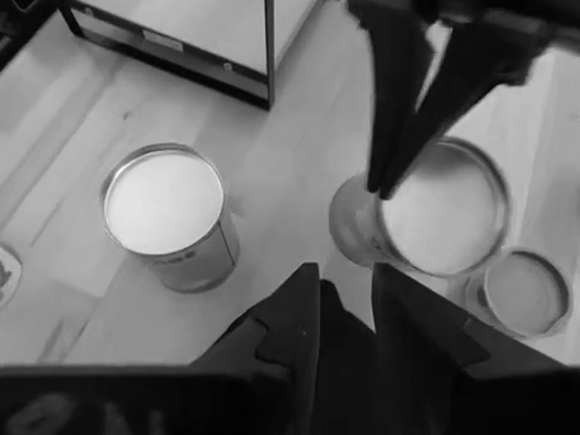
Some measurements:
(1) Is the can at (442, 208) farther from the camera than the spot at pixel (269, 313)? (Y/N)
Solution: Y
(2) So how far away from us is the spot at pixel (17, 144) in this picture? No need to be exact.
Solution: 35 cm
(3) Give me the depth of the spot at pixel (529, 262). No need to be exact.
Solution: 29 cm
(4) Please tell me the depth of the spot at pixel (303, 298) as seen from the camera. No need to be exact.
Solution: 8 cm
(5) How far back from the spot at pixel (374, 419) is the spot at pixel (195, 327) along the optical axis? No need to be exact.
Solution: 4 cm
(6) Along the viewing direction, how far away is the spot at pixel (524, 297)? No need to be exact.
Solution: 28 cm
